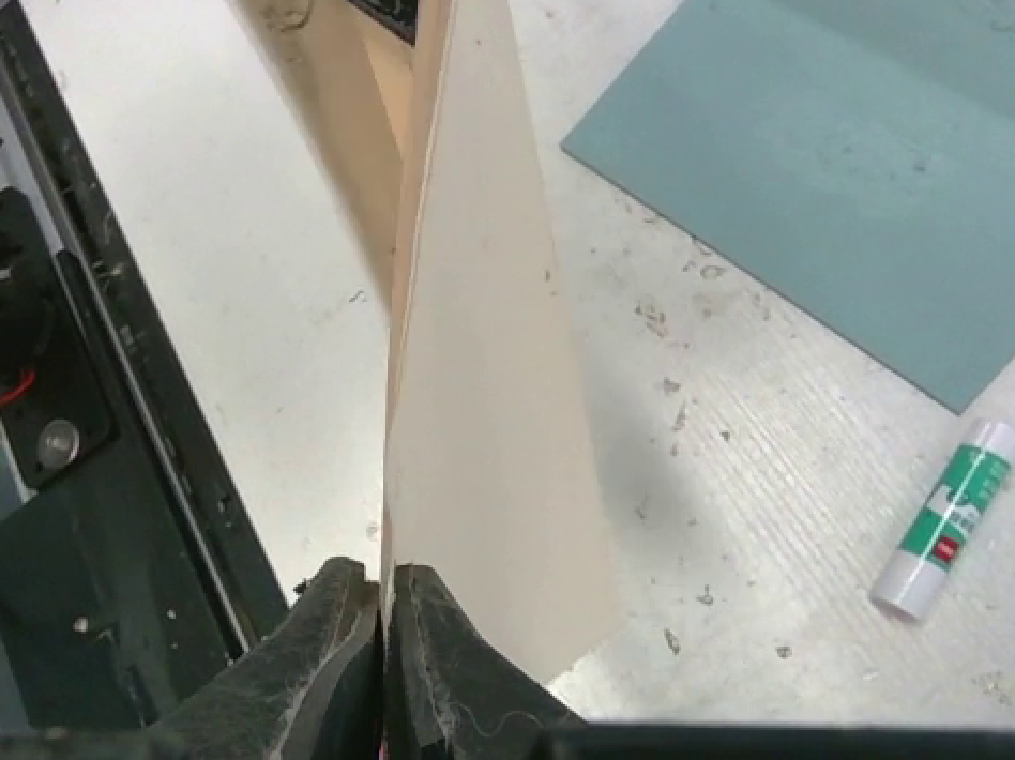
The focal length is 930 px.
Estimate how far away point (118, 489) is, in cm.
52.8
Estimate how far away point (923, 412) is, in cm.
37.7
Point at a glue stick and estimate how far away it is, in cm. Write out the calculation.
Pixel: (913, 574)
Opposite edges: (892, 611), (1005, 425)
Size in pixels = sqrt((1005 - 892)**2 + (611 - 425)**2) = 218 px
Actual size ~ 8.3 cm
Distance from the camera = focal length * actual size / size in pixels = 930 * 8.3 / 218 = 35.4 cm
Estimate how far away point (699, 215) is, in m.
0.429
